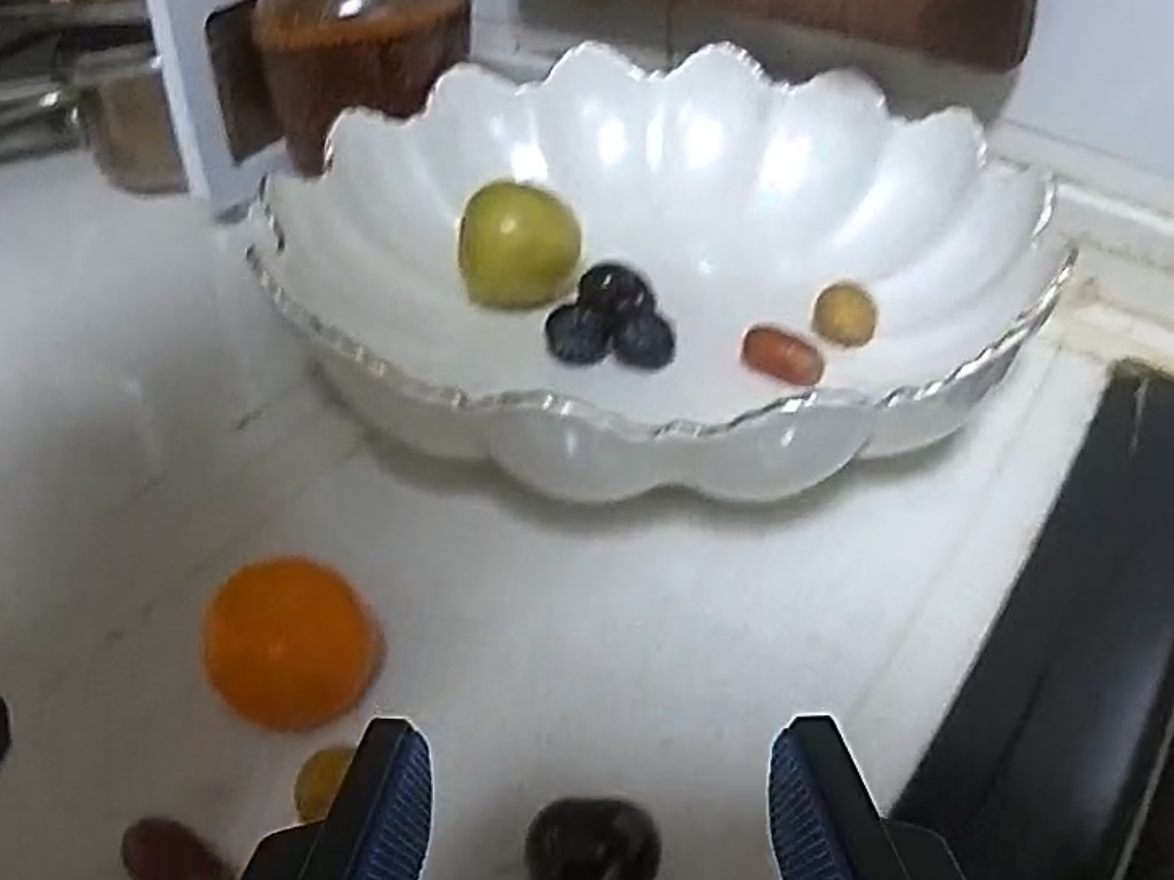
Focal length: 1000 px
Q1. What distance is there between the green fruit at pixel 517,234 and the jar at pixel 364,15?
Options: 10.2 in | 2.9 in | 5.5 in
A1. 5.5 in

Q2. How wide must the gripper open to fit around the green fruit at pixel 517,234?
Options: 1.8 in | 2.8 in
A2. 1.8 in

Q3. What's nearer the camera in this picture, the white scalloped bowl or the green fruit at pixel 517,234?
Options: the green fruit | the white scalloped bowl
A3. the green fruit

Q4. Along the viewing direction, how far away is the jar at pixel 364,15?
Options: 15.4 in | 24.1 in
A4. 15.4 in

